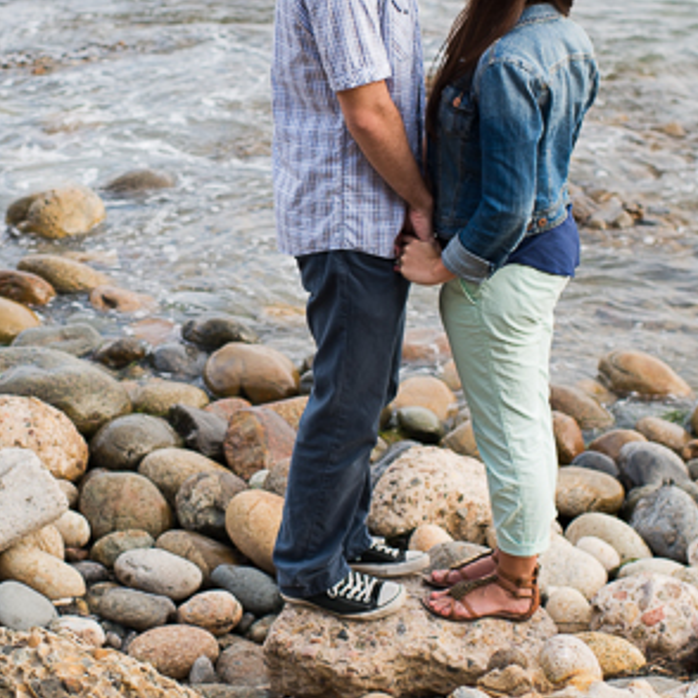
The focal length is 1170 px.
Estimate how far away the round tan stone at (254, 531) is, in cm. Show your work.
Endpoints: (259, 489), (259, 568)
Physical size ≈ 30.7 cm
Apparent size = 568 - 489 = 79 px
Depth = focal length * physical size / apparent size = 1170 * 30.7 / 79 = 454.7 cm
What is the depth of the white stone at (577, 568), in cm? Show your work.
Endpoints: (541, 556), (598, 589)
Physical size ≈ 24.2 cm
Apparent size = sqrt((598 - 541)^2 + (589 - 556)^2) = 66 px
Depth = focal length * physical size / apparent size = 1170 * 24.2 / 66 = 429.0 cm
